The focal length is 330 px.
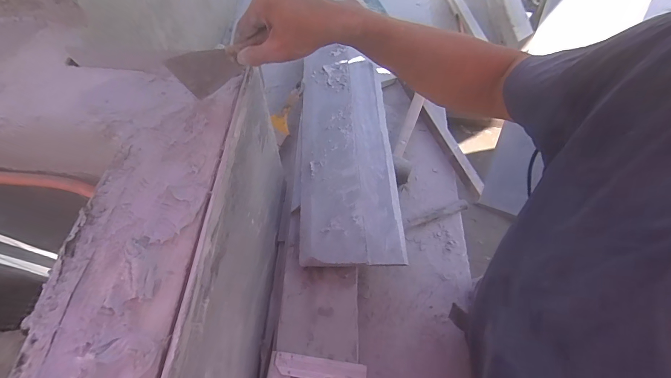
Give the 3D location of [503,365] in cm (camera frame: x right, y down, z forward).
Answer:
(17.4, 18.3, 34.2)

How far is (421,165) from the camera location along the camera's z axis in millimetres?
903

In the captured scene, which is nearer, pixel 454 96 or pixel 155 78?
pixel 454 96

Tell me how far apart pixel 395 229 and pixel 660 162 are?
1.696 feet

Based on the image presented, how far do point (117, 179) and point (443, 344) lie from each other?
650 mm

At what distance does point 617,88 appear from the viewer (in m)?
0.215

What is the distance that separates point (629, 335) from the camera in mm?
184

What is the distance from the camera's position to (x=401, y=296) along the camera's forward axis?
2.386 ft

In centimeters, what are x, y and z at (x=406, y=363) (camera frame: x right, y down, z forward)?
(14.1, 34.7, 65.6)

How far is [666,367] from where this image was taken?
163mm

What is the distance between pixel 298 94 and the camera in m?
0.892

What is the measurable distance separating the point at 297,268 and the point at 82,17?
58.3 centimetres

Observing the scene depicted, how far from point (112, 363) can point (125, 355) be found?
0.45 inches

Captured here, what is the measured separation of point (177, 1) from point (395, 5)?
857 mm

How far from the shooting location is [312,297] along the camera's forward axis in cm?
63.4

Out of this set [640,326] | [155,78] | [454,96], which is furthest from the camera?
[155,78]

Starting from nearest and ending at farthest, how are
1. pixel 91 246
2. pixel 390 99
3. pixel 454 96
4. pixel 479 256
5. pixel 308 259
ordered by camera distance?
pixel 91 246 → pixel 454 96 → pixel 308 259 → pixel 390 99 → pixel 479 256

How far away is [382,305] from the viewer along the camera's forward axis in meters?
0.715

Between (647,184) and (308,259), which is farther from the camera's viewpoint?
(308,259)

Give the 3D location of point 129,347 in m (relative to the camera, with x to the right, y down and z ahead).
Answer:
(-0.182, 0.140, 0.291)

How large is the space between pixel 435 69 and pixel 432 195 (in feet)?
1.610

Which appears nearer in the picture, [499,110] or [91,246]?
[91,246]

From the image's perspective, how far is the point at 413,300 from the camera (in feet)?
2.375
